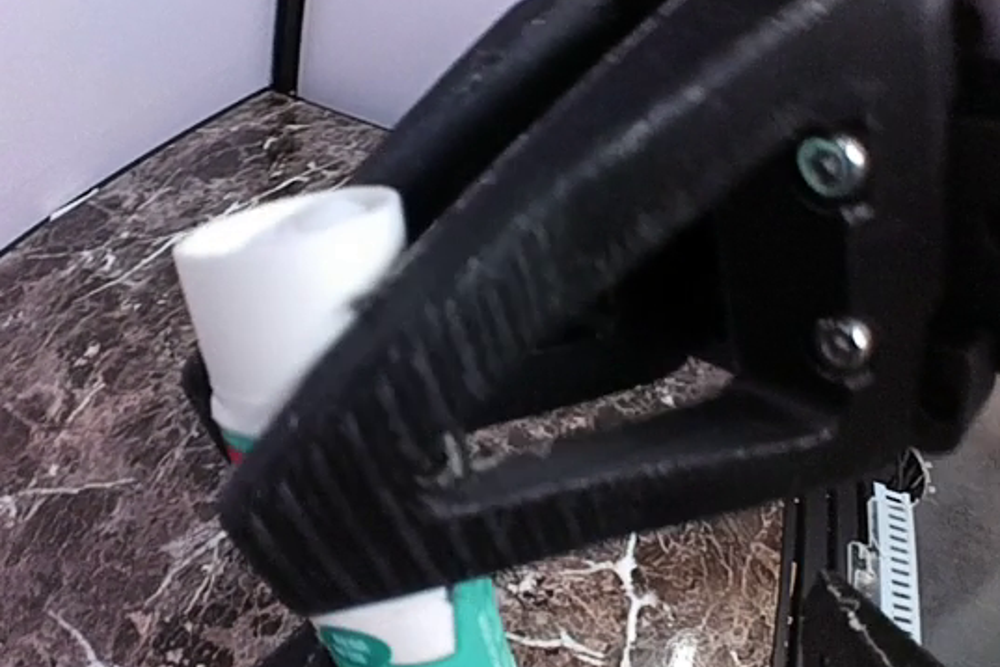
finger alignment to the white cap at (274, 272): left 2.6 centimeters, up 6.8 centimeters
